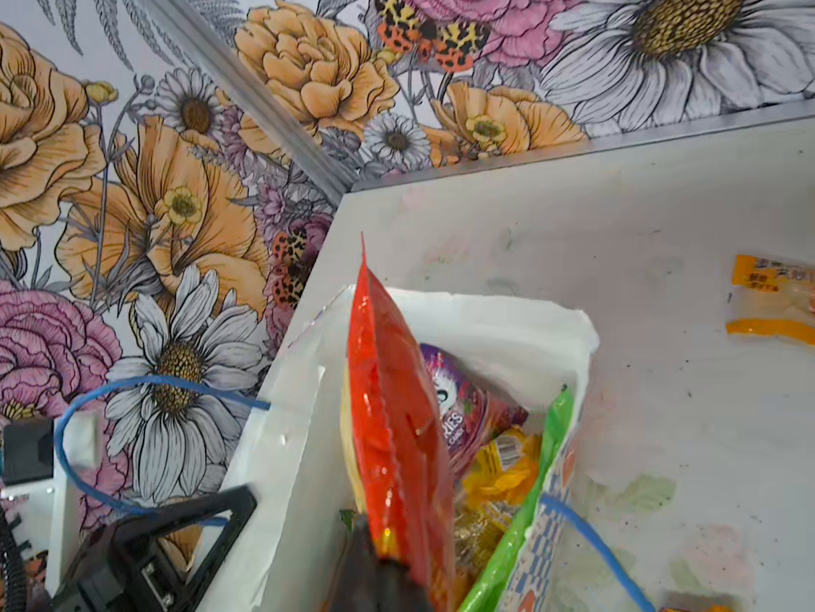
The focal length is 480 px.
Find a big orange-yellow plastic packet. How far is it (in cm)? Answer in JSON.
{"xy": [806, 304], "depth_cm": 43.0}
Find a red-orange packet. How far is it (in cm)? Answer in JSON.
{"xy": [398, 436], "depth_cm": 9.5}
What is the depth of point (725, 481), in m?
0.406
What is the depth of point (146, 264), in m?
0.737
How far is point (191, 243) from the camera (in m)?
0.791
